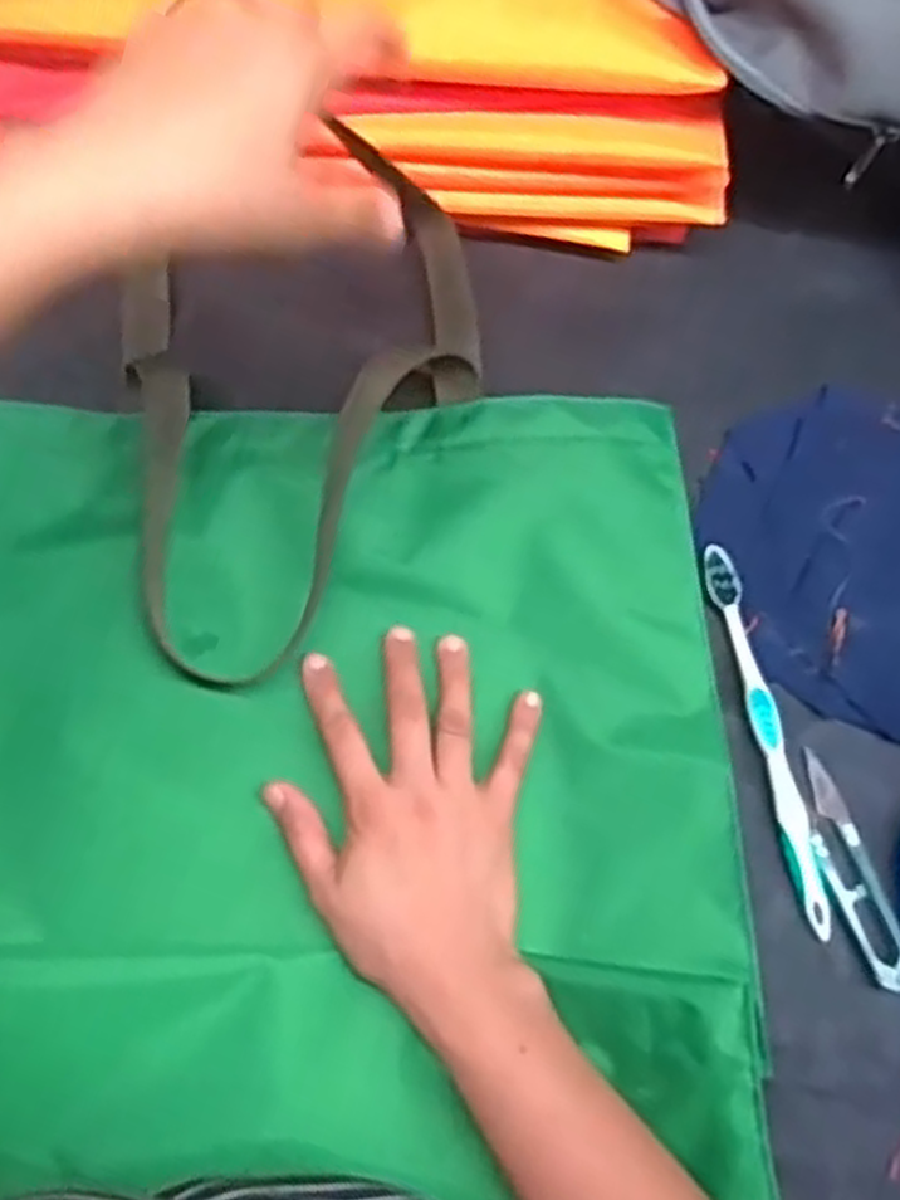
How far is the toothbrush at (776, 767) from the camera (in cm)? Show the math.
Opposite edges: (711, 544), (828, 942)
Real size across the line of sight ≈ 19.2 cm
Size in pixels = √((828 - 711)² + (942 - 544)²) = 415 px
Focal length ≈ 1000 px
Depth = focal length · real size / size in pixels = 1000 · 19.2 / 415 = 46.3 cm
